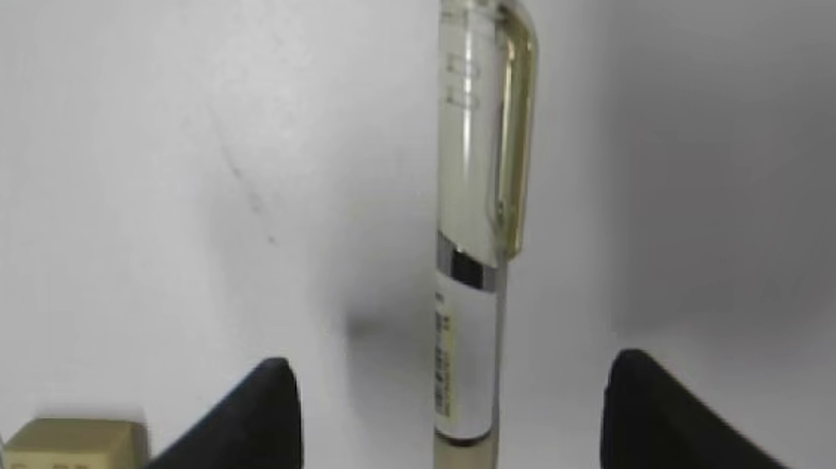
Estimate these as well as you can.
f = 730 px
Give me the in-plane correction for aiming the gripper at the pen located at (486, 34).
[A] right 1cm, then down 6cm
[B] right 1cm, then up 6cm
B
Compute the depth of the pen located at (486, 34) in camera coordinates.
[A] 7cm
[B] 11cm
B
